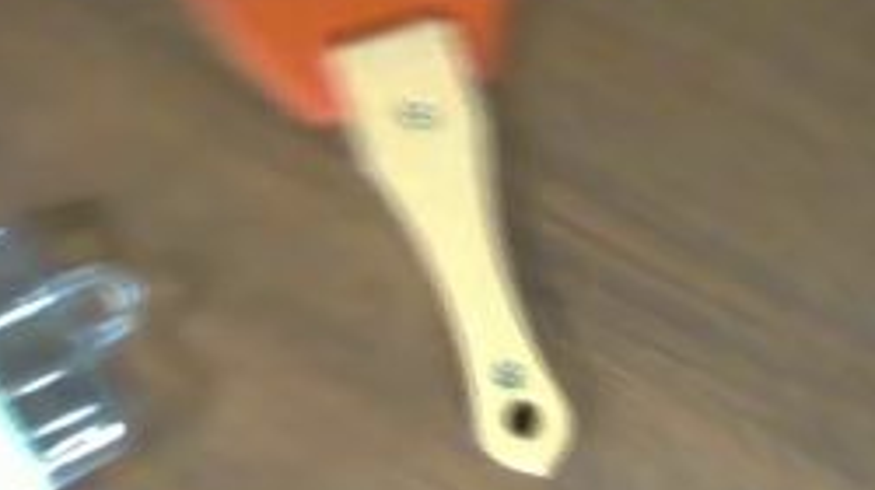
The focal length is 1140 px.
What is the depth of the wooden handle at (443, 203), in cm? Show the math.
Real size ≈ 12.8 cm
Endpoints: (387, 34), (534, 475)
Size in the image = sqrt((534 - 387)^2 + (475 - 34)^2) = 465 px
Depth = focal length * real size / size in the image = 1140 * 12.8 / 465 = 31.4 cm
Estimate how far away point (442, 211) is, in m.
0.312
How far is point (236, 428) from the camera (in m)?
0.314
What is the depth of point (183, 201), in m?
0.315
